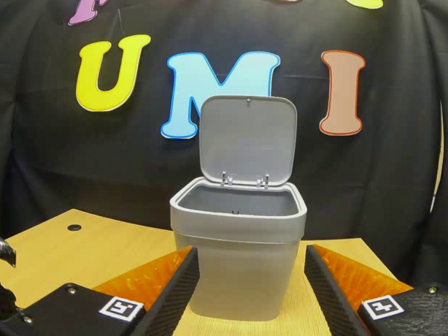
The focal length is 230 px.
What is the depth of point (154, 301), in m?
0.077
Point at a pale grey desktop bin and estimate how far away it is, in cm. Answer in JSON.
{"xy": [238, 207], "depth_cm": 50.1}
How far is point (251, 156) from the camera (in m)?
0.481
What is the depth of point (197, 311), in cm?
34.2
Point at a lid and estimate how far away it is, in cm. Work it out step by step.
Pixel: (247, 123)
Edge pixels: (199, 138), (294, 141)
Size in pixels = √((294 − 199)² + (141 − 138)²) = 95 px
True size ≈ 19.7 cm
Depth = focal length × true size / size in pixels = 230 × 19.7 / 95 = 47.7 cm
